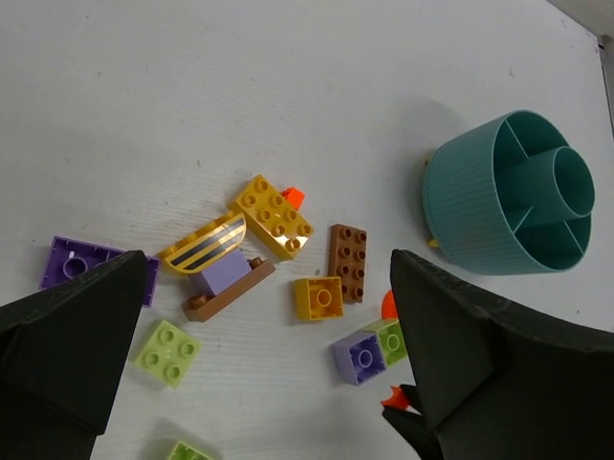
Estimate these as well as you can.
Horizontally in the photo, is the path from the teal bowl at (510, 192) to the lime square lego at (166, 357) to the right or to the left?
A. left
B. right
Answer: A
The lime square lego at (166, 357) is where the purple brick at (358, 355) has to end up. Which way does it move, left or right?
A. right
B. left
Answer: B
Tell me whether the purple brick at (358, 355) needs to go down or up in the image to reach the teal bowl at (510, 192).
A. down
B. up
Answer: B
